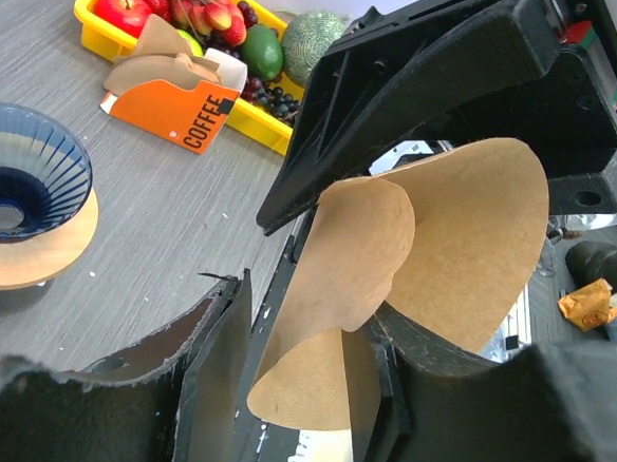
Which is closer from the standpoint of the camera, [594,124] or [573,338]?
[594,124]

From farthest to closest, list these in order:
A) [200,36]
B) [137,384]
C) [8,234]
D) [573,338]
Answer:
[573,338] > [200,36] > [8,234] > [137,384]

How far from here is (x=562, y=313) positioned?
2.828m

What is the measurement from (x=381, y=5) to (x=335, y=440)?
670 millimetres

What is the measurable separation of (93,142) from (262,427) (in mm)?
393

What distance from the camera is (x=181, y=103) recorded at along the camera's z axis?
0.504 m

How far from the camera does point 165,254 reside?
0.492 meters

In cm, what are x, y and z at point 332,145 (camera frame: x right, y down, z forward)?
(0.9, -3.4, 16.3)

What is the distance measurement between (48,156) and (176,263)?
0.225 m

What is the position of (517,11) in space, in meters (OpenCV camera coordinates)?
(0.051, -0.053, 0.100)

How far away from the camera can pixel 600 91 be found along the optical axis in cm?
12.1

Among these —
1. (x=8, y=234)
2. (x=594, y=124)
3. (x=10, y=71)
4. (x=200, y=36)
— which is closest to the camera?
(x=594, y=124)

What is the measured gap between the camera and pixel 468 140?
17.5 centimetres

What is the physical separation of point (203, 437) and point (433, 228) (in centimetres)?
9.4

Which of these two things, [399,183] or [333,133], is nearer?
[399,183]

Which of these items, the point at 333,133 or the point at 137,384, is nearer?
the point at 137,384

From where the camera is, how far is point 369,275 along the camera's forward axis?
0.362 ft

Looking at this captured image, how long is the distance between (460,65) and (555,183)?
57 millimetres

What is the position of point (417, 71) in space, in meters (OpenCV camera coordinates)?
(0.032, -0.047, 0.122)

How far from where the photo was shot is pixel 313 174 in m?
0.160

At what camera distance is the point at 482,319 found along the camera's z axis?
0.141m

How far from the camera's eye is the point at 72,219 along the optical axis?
30.8 centimetres

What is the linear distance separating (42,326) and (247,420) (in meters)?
0.235
